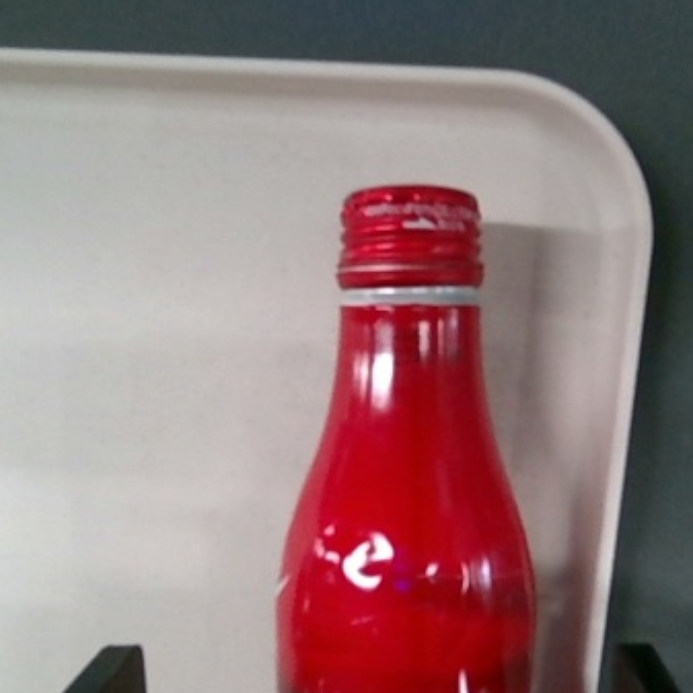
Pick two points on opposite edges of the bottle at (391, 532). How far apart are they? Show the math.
True span ≈ 4.7 cm
Edge pixels: (288, 532), (521, 532)
Apparent span = 521 - 288 = 233 px
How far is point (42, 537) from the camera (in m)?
0.22
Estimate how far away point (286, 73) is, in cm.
19.0
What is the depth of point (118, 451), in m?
0.21
